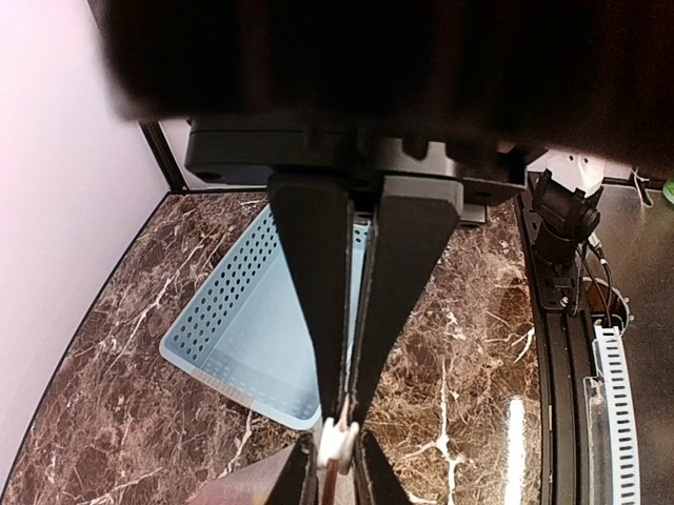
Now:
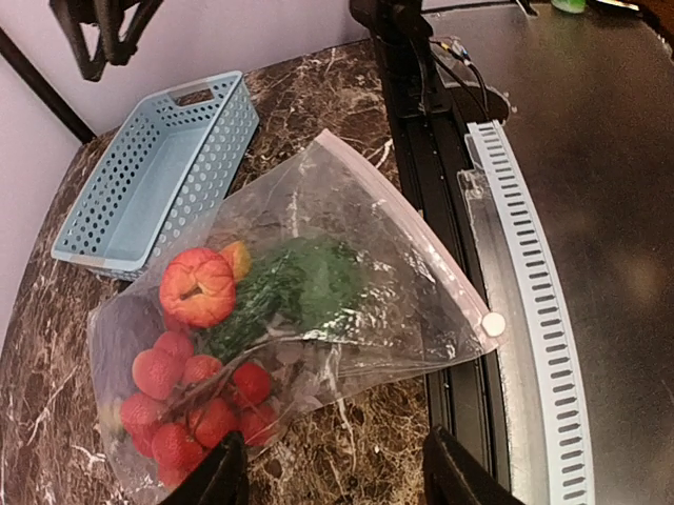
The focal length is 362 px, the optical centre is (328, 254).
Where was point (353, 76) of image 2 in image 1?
[497, 240]
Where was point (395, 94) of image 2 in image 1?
[539, 278]
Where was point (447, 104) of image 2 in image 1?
[582, 303]
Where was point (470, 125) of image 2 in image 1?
[596, 328]
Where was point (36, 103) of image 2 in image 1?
[136, 132]
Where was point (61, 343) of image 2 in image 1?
[139, 432]
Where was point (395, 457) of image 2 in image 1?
out of view
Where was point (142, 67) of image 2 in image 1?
hidden
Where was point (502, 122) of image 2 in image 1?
[621, 330]
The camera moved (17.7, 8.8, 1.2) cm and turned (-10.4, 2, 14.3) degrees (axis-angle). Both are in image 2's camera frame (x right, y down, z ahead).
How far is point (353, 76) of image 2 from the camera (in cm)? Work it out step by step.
Match in image 1: (497, 240)
Lens distortion: too large to triangulate
Depth by eye ≈ 48.7 cm
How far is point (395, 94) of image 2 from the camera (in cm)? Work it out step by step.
Match in image 1: (539, 278)
Lens distortion: too large to triangulate
Depth by eye ≈ 42.3 cm
